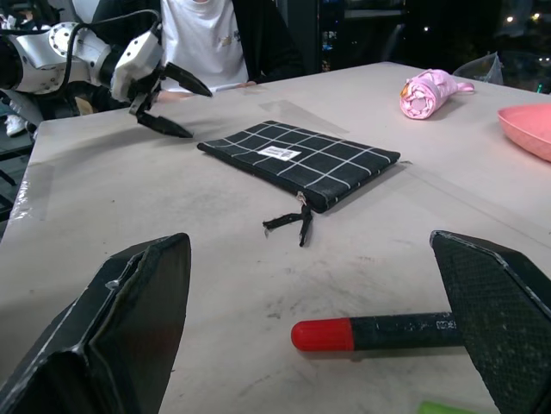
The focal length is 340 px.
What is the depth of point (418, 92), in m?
0.485
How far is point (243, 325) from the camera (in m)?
0.212
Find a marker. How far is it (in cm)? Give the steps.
Position in the image: (416, 329)
Edges: (376, 316), (377, 348)
Apparent size = √((377 − 376)² + (348 − 316)²) = 32 px
Real size ≈ 1.7 cm
Depth = focal length × real size / apparent size = 340 × 1.7 / 32 = 18.1 cm
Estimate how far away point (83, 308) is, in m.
0.061
